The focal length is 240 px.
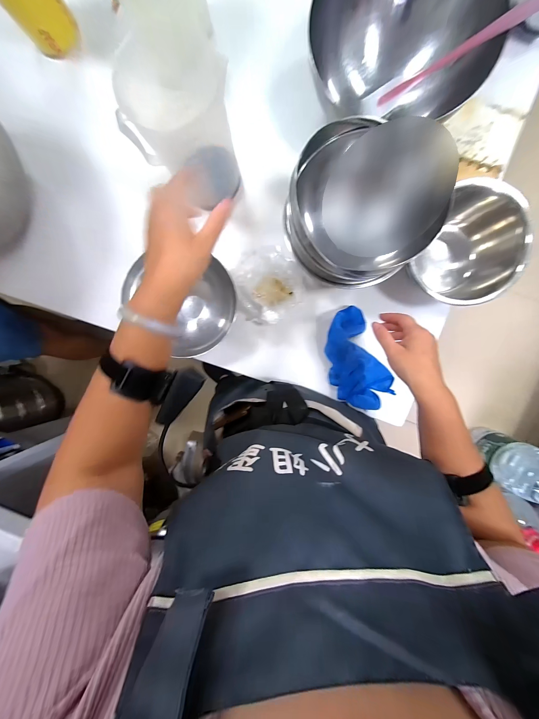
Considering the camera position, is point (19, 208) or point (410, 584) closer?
point (410, 584)

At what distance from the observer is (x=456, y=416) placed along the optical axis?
0.32m

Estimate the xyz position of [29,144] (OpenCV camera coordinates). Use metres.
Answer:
(-0.456, -0.408, 0.463)

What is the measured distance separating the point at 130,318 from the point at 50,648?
235 millimetres

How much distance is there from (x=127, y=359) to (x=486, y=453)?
155.2cm

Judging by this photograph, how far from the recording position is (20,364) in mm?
1292

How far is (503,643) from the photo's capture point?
0.14 meters

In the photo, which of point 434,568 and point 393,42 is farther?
point 393,42

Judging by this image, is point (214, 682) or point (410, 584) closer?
point (214, 682)

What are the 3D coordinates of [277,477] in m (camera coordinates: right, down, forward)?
(0.008, 0.108, 0.223)

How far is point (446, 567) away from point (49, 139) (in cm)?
86.3

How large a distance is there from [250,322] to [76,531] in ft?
1.34

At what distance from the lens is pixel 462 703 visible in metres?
0.13

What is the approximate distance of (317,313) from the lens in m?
0.51

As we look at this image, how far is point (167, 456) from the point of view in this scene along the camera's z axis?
1377 millimetres

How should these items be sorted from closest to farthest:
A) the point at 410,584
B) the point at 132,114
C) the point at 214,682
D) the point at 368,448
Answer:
the point at 214,682 → the point at 410,584 → the point at 368,448 → the point at 132,114

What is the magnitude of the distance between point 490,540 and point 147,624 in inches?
14.47

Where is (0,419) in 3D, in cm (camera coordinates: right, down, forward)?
(-122.9, 27.6, 111.5)

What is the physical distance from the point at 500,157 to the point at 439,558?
64.8 centimetres

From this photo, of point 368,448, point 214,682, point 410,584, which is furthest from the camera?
point 368,448

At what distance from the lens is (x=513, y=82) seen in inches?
18.62

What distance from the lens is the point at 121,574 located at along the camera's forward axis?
0.18m

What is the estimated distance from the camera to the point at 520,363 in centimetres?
142.3
